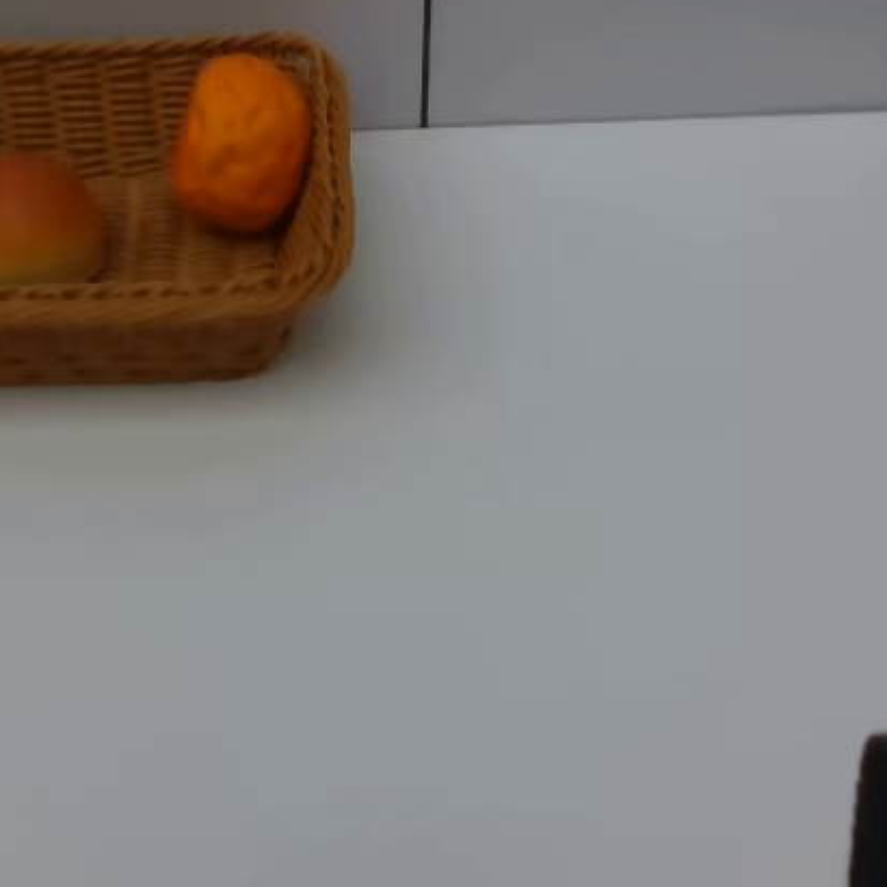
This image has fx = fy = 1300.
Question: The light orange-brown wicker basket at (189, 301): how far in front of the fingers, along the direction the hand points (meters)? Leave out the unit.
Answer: 0.373

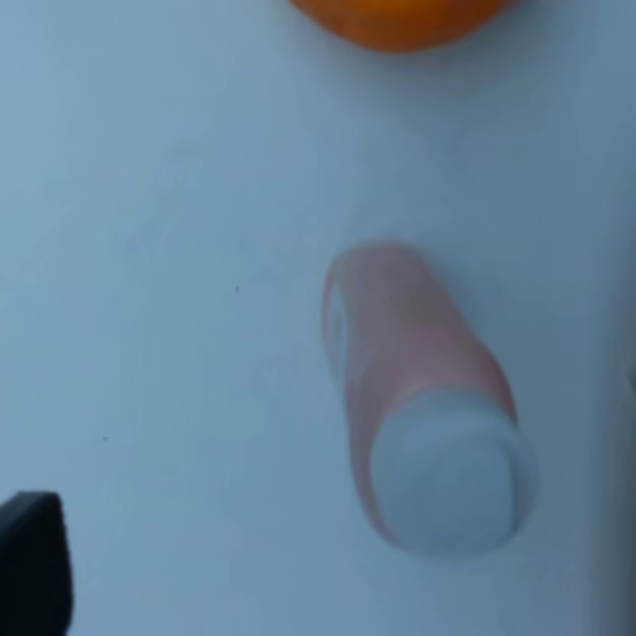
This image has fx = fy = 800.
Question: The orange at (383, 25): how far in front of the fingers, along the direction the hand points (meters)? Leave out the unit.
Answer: 0.112

